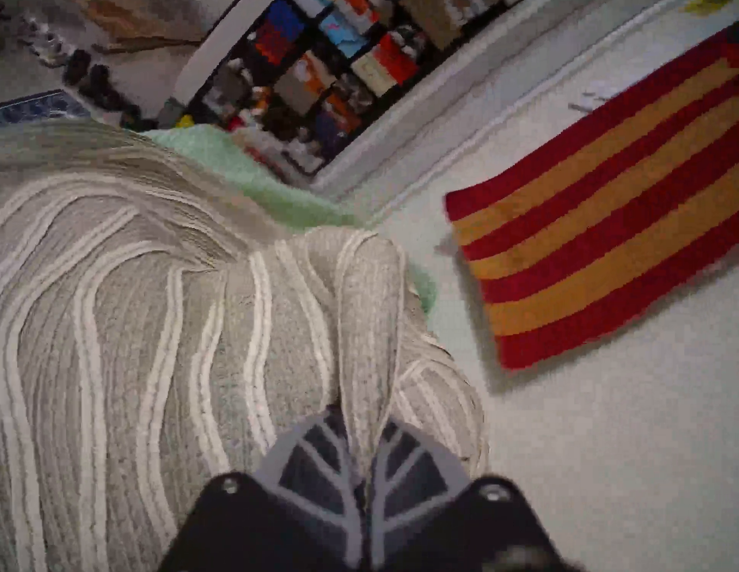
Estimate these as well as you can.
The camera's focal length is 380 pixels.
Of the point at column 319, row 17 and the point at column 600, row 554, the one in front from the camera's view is the point at column 600, row 554.
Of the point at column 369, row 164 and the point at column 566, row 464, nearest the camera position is the point at column 566, row 464.
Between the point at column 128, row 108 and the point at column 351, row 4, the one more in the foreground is the point at column 351, row 4.
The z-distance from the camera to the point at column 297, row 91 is 1.75 m.
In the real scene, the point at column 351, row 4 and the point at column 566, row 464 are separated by 1.90 m, point to point.
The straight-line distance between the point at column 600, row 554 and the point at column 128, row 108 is 2.52 m.
